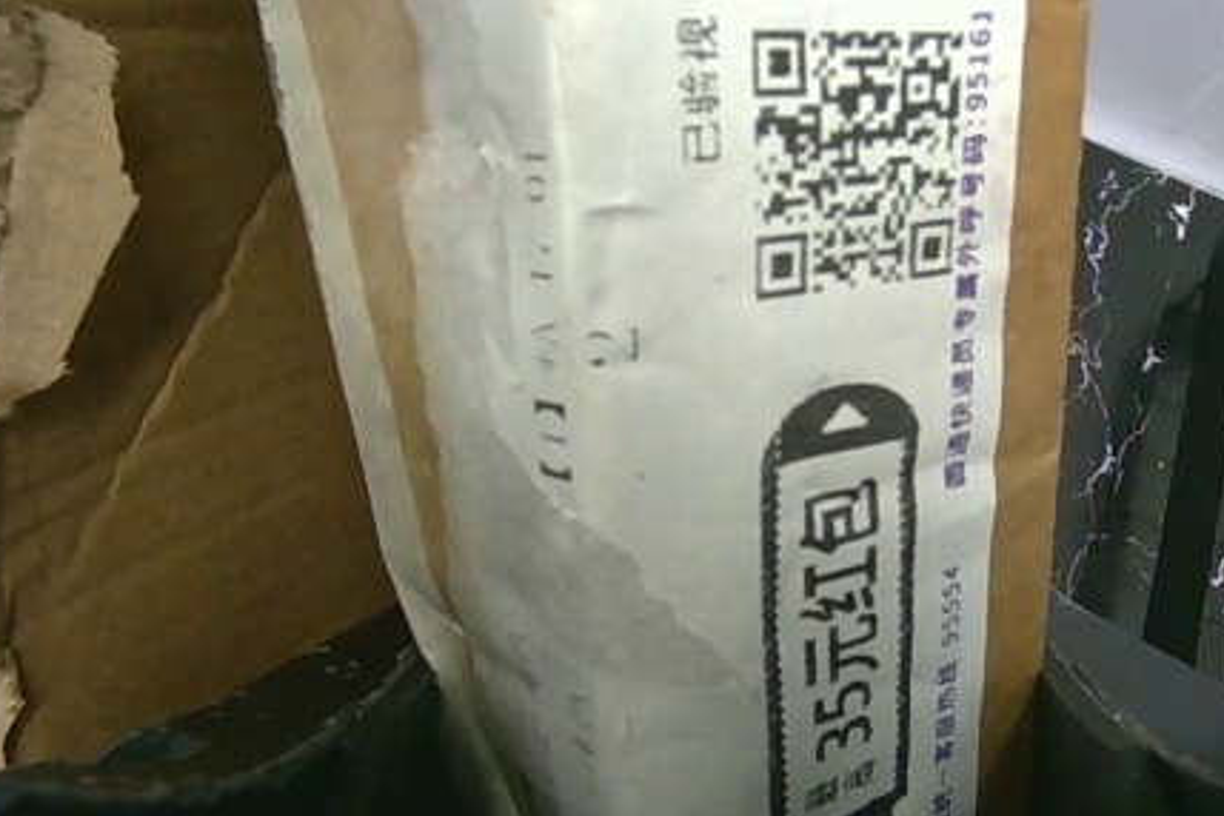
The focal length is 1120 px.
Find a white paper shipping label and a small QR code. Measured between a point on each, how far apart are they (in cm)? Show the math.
White paper shipping label: pixel (709, 198), depth ≈ 6.4 cm
Small QR code: pixel (854, 106), depth ≈ 6.8 cm
Gap in the image plane ≈ 1.1 cm
Depth gap = 6.8 - 6.4 = 0.4 cm
Total distance = √(gap in the image plane² + depth gap²) = √(1.1² + 0.4²) = 1.2 cm
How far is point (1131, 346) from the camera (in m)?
0.53
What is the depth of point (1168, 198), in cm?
58.8
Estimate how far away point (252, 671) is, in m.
0.12
